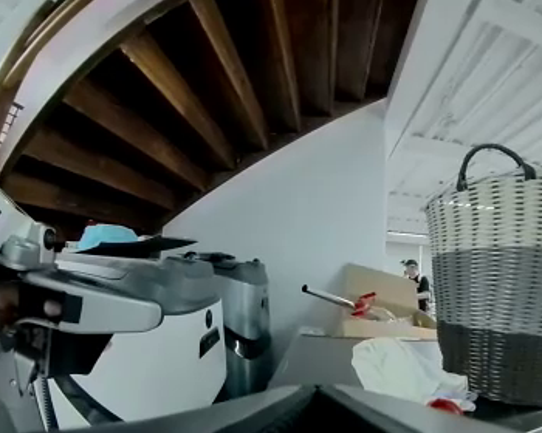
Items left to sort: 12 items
Q1. Of the spot at pixel (264, 146) and the machine at (321, 345), which sits deeper in the scene? Reply in plain English.
A1. The more distant is the spot at pixel (264, 146).

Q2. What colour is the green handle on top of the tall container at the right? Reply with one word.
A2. Black

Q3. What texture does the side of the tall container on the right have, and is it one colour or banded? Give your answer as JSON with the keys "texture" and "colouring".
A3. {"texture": "woven", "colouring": "banded"}

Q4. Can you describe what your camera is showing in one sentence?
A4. I see the underside of a curved staircase with wooden beams beside a white wall, with grey and white equipment on the left, an open cardboard box further back, and a tall woven basket on the right.

Q5. Please identify which of the spot at pixel (147, 370) and the basket at (519, 291) is nearest the camera. Reply in plain English.
A5. Going with the basket at (519, 291).

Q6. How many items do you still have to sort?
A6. I still have 12 items left to sort.

